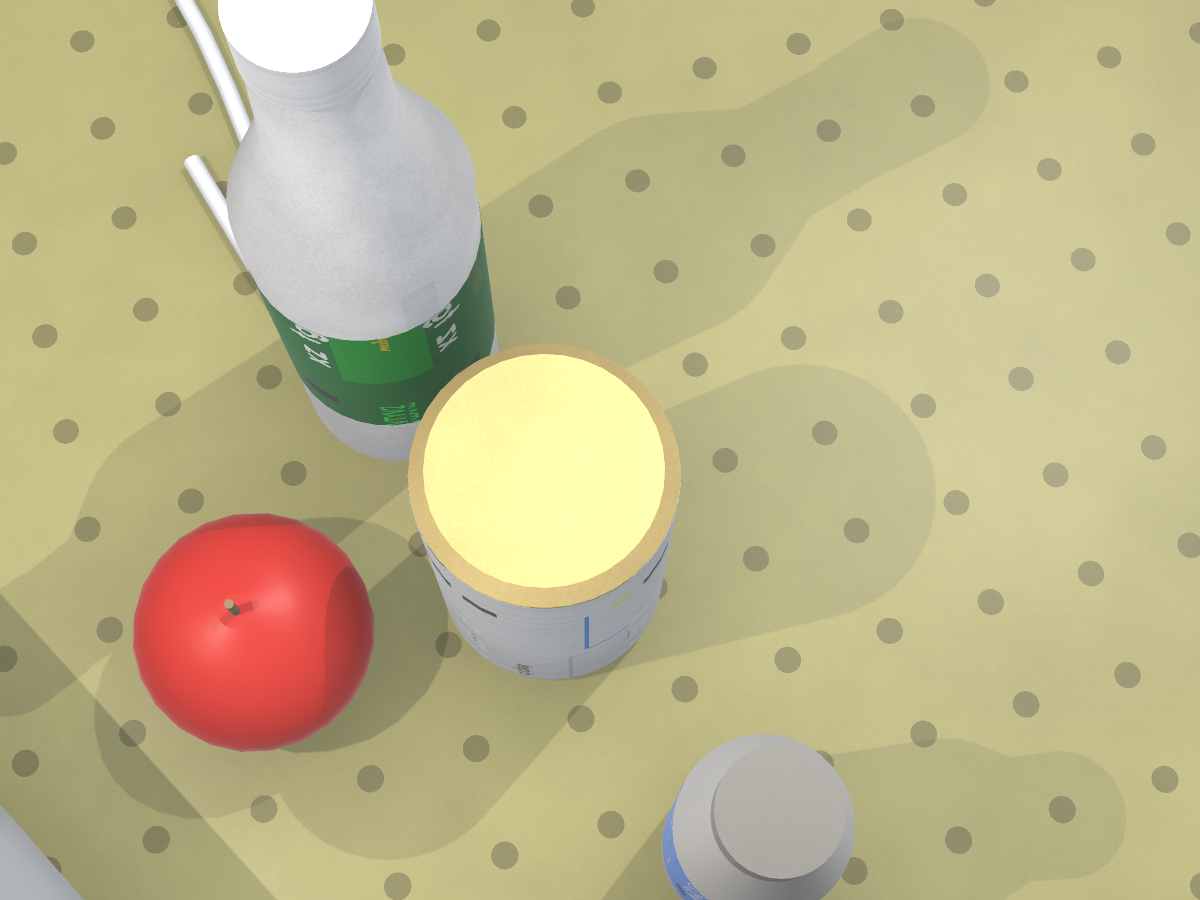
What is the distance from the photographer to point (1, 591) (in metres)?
0.577

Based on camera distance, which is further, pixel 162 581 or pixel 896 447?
pixel 896 447

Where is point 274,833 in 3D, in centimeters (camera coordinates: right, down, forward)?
(-9.4, 11.1, 55.9)

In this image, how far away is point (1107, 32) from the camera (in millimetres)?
629

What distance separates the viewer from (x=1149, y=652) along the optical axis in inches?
22.62

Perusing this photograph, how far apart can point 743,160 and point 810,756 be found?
23.9 centimetres

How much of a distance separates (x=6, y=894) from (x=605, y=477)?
179mm

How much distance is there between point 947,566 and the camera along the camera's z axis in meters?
0.581

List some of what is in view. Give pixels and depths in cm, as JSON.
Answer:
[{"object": "can", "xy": [546, 507], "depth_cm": 45.9}]

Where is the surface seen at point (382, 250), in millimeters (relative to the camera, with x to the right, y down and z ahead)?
(-50, -46, 441)

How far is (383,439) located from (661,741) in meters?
0.120

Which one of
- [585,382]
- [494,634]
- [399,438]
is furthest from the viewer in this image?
[399,438]

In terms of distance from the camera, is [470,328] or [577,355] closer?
[577,355]

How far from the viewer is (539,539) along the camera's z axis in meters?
0.457

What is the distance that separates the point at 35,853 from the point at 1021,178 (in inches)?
14.29

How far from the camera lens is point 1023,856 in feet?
1.832

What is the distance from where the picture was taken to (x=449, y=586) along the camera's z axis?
0.486 m

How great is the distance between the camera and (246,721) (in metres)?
0.518
